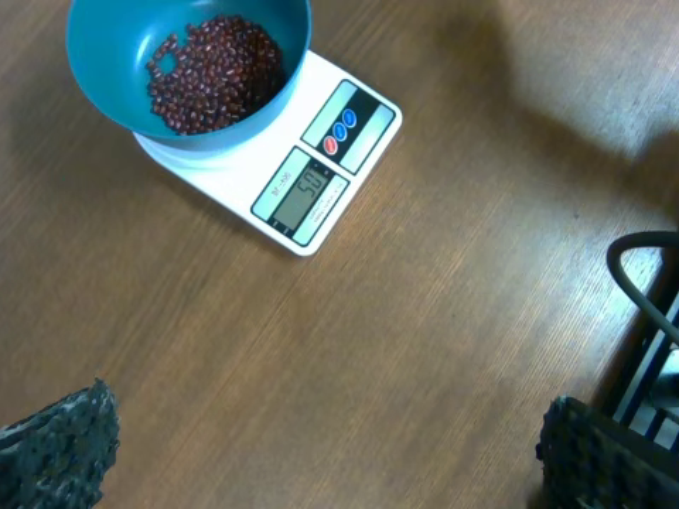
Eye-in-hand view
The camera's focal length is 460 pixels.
What's the depth of the surface at <545, 48> in this frame (inches)?
Answer:
16.7
From the camera's point of view, is the surface at <603, 36> more than 8.3 in away? Reply YES or NO.
Answer:
YES
Estimate depth: the surface at <446, 443>. (Unit: inches)
Answer:
14.2
Which of these two is further from the camera: the surface at <94, 429>, the surface at <146, 205>?
Answer:
surface at <146, 205>
What is the distance between the camera and the surface at <0, 450> (inches)?
Answer:
2.6
What is the distance between the camera and the surface at <135, 135> (inches)?
Answer:
16.1
